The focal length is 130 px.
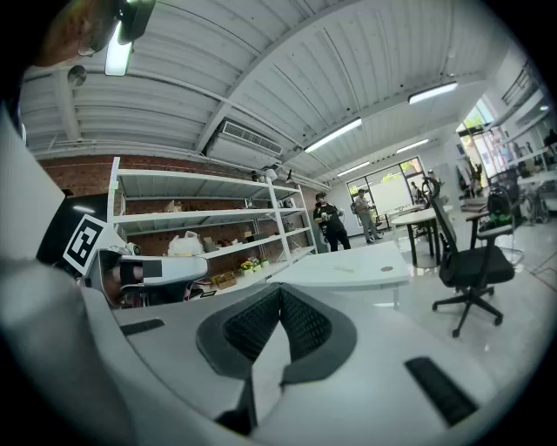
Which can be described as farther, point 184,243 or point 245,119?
point 245,119

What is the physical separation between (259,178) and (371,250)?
1.90 metres

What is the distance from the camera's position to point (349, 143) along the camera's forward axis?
10.166ft

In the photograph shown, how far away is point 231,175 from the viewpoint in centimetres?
245.0

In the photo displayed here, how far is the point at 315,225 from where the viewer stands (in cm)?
363.1

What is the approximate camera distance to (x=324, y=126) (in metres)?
2.37

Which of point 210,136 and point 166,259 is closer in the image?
point 166,259

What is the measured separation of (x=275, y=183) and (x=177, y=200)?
8.179ft

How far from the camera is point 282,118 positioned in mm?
1991

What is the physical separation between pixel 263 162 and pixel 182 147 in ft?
5.31

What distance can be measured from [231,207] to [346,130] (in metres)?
2.54

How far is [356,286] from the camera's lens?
508mm

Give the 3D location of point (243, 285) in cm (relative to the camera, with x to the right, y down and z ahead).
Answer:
(-41.8, 73.5, 136.5)

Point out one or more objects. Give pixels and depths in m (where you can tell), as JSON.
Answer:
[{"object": "white table", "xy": [348, 266], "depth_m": 0.715}, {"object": "black office chair", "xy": [470, 270]}]

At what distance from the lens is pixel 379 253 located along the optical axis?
2.401 feet

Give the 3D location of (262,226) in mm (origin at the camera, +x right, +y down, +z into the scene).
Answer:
(-374, 124, 2722)

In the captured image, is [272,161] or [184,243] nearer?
[184,243]

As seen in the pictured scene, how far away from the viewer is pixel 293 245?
10.793ft
